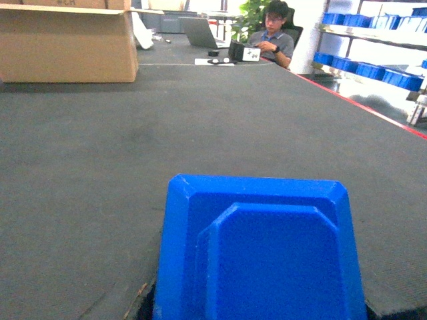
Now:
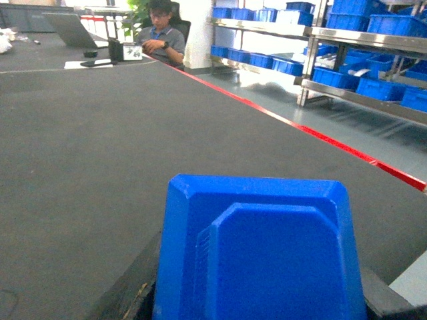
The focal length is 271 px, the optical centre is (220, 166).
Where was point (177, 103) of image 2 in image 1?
[299, 103]
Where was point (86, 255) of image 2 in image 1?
hidden
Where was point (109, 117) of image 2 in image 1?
[240, 108]
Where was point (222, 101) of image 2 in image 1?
[343, 105]
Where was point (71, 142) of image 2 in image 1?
[215, 124]
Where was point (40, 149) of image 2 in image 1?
[193, 125]
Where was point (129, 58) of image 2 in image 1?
[247, 59]
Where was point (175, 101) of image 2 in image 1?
[297, 101]
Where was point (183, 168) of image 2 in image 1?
[315, 158]
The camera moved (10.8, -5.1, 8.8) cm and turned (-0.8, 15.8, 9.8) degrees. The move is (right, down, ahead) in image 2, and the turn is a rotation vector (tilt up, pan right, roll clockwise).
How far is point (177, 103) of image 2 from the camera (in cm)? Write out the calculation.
In image 1: (299, 103)
Lens distortion: small
With the camera's turn undone = (299, 103) rotated by (0.8, -15.8, -9.8) degrees = (211, 95)
Disparity in x = 211 - 177 = 34 px
Pixels from centre = 211 - 220 = -9 px
Depth = (focal length * move right - pixels from centre * move ahead) / disparity = (271 * 10.8 - (-9) * 8.8) / 34 = (2926.8 - (-79.2)) / 34 = 3006 / 34 = 88.4 cm
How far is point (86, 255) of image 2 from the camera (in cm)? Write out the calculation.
In image 1: hidden, so can't triangulate
Depth by eye: about 34.7 cm
